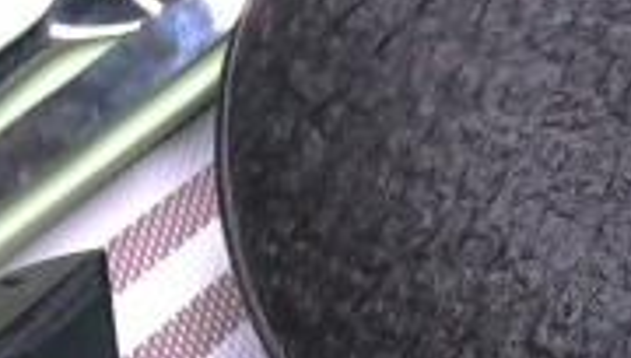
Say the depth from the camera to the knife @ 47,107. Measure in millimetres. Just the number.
176
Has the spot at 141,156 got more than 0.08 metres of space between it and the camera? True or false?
true
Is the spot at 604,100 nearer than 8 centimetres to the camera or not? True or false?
false
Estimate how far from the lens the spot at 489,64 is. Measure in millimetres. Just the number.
182
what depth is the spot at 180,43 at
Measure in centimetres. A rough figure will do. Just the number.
18
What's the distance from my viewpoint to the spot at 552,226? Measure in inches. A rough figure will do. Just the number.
7
